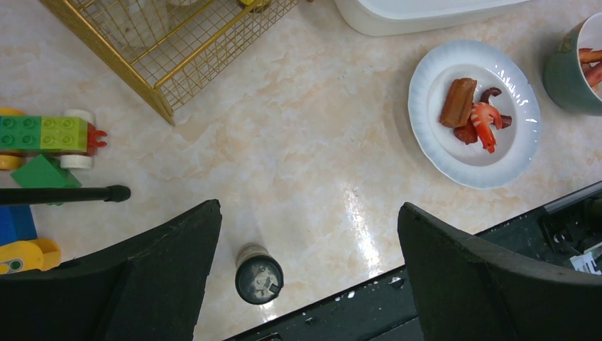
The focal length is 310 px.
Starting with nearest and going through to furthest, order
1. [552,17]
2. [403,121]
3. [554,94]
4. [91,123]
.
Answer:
[91,123]
[403,121]
[554,94]
[552,17]

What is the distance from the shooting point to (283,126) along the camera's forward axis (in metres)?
0.39

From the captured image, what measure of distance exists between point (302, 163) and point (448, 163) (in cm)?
18.9

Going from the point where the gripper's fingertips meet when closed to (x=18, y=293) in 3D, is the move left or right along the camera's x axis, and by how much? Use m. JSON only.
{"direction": "left", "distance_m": 0.045}

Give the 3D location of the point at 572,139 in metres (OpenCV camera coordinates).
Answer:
(0.439, -0.051, 0.499)

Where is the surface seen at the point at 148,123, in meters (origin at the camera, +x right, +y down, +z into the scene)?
(-0.184, -0.054, 0.355)

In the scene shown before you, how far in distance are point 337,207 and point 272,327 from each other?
0.16 metres

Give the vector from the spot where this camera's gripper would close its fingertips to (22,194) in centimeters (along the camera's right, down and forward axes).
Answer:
(-21.4, -0.1, 7.9)

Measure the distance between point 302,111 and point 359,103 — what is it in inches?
3.20

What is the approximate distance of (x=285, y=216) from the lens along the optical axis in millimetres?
377

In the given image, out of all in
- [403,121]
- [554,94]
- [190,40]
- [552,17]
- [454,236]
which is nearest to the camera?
[454,236]

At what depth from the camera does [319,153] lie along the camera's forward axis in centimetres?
39.7

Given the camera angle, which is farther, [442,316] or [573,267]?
[573,267]

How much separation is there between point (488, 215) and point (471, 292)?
1.395 feet

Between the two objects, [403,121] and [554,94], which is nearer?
[403,121]

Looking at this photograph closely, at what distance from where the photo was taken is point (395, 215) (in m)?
0.41

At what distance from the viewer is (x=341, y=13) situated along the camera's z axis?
1.375 feet

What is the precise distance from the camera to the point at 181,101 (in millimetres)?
361

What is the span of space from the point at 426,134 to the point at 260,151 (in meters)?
0.21

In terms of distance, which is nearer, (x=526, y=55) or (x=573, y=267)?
(x=573, y=267)

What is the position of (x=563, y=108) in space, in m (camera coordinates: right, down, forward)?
(0.417, -0.101, 0.491)

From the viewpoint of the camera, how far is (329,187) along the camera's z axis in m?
0.39

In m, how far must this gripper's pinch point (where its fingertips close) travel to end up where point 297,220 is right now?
0.23

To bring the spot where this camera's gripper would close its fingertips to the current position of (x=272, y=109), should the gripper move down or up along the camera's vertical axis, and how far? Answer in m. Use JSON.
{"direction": "up", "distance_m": 0.098}

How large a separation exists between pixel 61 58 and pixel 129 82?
3.65 inches

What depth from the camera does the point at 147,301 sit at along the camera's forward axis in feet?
0.27

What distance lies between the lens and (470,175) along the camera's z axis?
401 millimetres
